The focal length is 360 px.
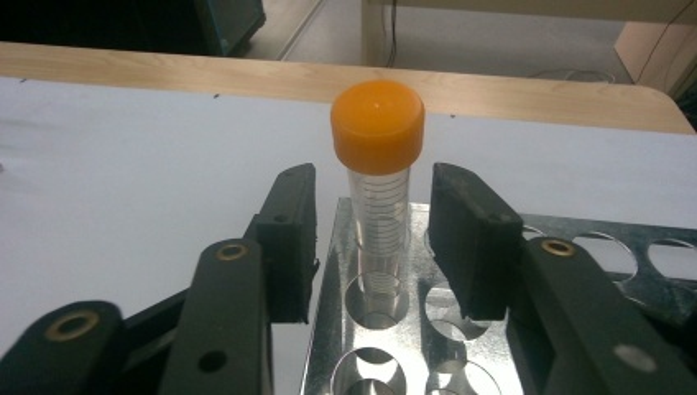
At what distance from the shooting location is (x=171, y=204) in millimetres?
228

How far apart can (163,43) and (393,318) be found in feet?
4.791

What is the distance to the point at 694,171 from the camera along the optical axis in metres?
0.232

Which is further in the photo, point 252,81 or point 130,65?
point 130,65

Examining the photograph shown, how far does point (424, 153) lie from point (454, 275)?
177 millimetres

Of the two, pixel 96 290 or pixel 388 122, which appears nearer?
pixel 388 122

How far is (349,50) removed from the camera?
1.773 m

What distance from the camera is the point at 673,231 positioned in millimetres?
117

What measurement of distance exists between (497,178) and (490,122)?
6.1 centimetres

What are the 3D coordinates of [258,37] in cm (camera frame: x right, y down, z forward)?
(-47.2, -86.0, 189.3)

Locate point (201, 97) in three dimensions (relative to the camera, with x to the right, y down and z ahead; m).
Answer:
(-0.126, -0.087, 0.308)

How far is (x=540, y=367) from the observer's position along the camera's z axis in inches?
2.52

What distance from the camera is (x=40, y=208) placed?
0.229 meters

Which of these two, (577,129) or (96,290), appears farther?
(577,129)

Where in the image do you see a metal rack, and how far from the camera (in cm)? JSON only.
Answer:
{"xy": [493, 362], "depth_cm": 9.1}

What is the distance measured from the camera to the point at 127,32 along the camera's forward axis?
117.0 cm

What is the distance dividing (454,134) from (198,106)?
210mm

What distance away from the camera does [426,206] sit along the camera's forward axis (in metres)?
0.126
